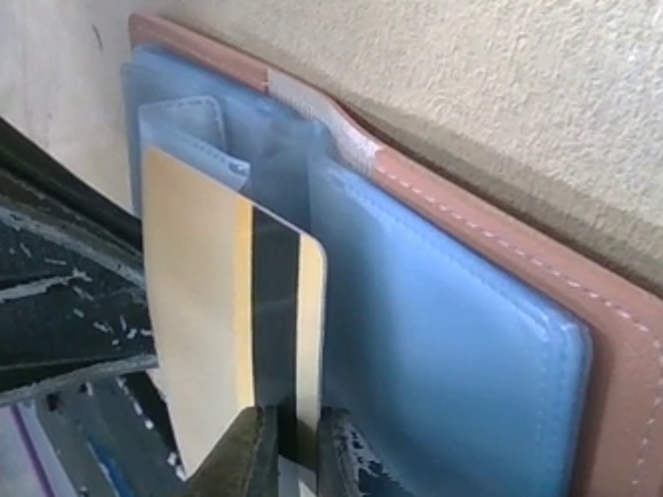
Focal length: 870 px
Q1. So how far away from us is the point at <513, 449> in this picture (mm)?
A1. 112

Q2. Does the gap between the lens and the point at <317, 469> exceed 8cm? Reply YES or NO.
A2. YES

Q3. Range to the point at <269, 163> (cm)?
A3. 15

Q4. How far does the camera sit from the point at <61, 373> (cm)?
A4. 18

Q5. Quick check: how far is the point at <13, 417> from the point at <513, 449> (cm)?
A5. 47

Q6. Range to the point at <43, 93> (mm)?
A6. 305

